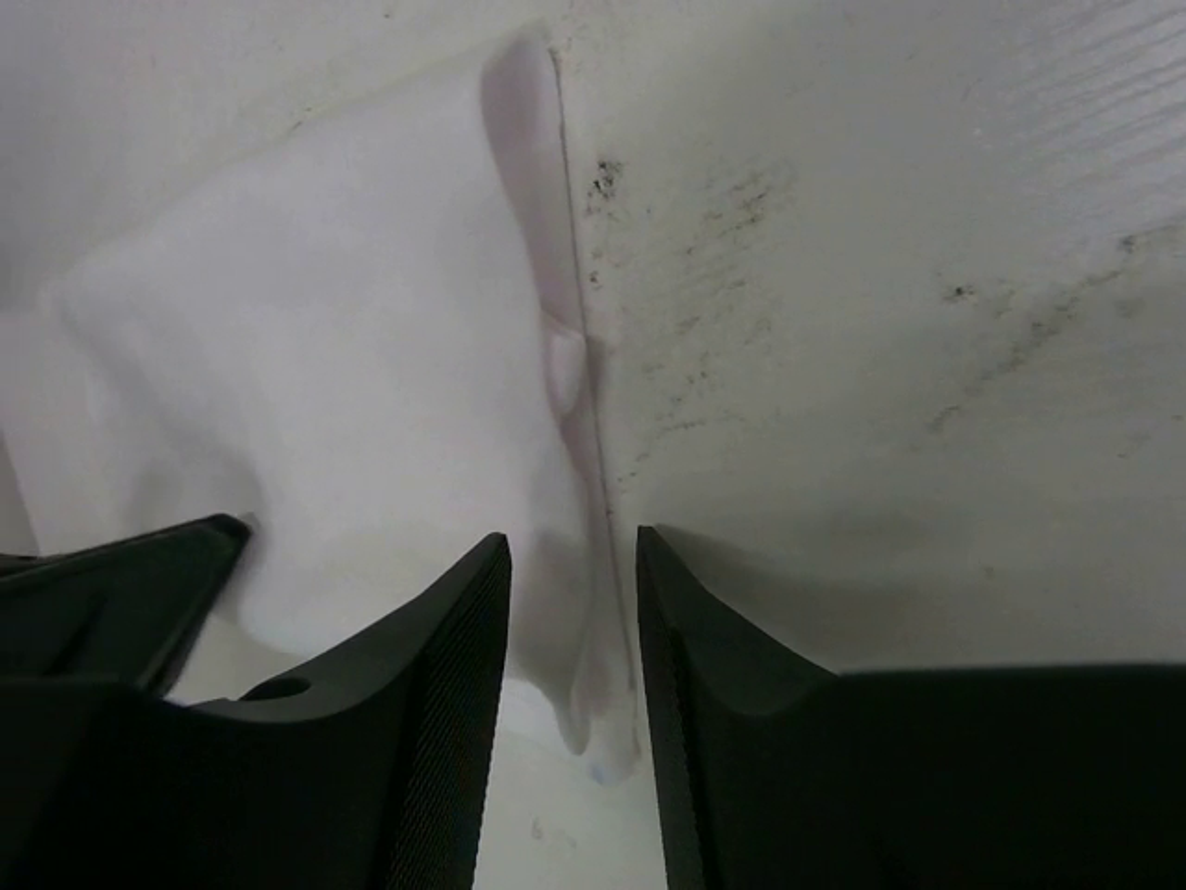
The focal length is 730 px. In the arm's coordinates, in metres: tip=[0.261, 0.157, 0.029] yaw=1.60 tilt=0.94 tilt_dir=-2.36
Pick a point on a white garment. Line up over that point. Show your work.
White garment: pixel (336, 347)
Going straight down, the gripper lands at: (602, 534)
Gap right in the picture ≈ -0.094 m
Gap up in the picture ≈ 0.036 m
Picture right, in the arm's axes = (cos(yaw), sin(yaw)) = (cos(1.60), sin(1.60)) = (-0.029, 1.000)
Picture up, in the arm's axes = (-sin(yaw), cos(yaw)) = (-1.000, -0.029)
Move = gap right × picture right + gap up × picture up = -0.094 × (-0.029, 1.000) + 0.036 × (-1.000, -0.029) = (-0.033, -0.095) m
New position = tip + move = (0.261, 0.157) + (-0.033, -0.095) = (0.228, 0.062) m
Length of the move = √((-0.033)² + (-0.095)²) = 0.101 m
Lined up before the move (within 0.02 m)? 0.101 ≥ 0.02, so no
